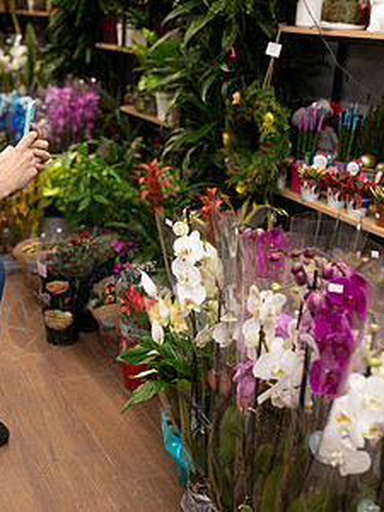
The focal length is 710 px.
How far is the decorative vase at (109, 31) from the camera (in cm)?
458.8
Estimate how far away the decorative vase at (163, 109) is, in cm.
390.3
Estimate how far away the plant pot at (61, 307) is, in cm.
307.4
